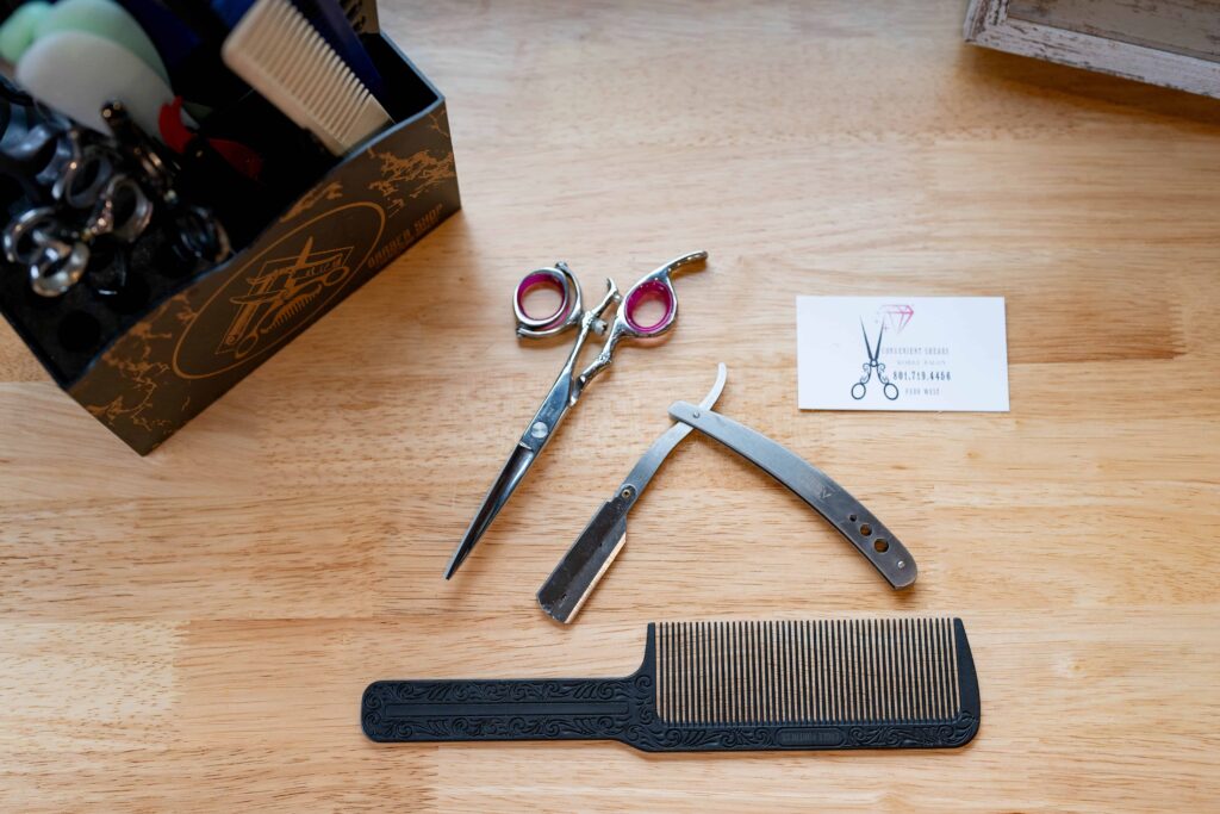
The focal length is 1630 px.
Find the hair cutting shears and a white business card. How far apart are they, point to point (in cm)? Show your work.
Hair cutting shears: pixel (567, 373), depth ≈ 68.0 cm
White business card: pixel (902, 353), depth ≈ 69.7 cm
Offset in the image plane ≈ 14.3 cm
Depth offset = 69.7 − 68.0 = 1.7 cm
Distance = √(offset in the image plane² + depth offset²) = √(14.3² + 1.7²) = 14.4 cm
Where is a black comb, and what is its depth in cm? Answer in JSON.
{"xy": [716, 691], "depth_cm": 65.1}
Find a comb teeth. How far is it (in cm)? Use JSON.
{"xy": [808, 671], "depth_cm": 65.1}
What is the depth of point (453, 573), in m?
0.667
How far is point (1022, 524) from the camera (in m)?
0.673
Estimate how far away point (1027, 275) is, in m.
0.708
